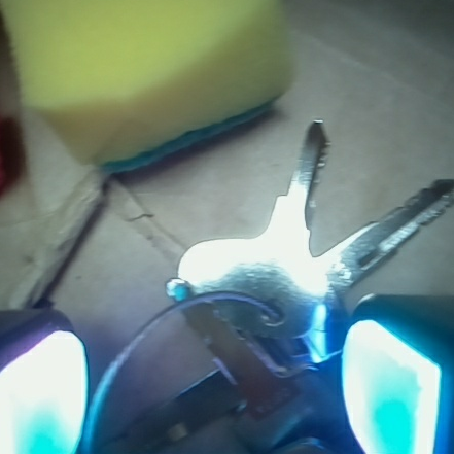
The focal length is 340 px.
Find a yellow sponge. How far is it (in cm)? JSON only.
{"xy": [141, 53], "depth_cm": 5.3}
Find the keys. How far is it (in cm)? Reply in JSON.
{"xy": [297, 257], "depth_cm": 7.8}
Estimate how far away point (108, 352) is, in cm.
7.9
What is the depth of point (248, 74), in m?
0.062
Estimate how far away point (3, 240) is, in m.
0.083
